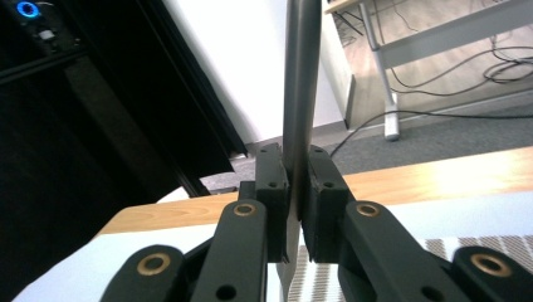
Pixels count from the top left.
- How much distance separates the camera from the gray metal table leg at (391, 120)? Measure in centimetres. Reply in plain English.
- Its depth is about 153.3 centimetres.
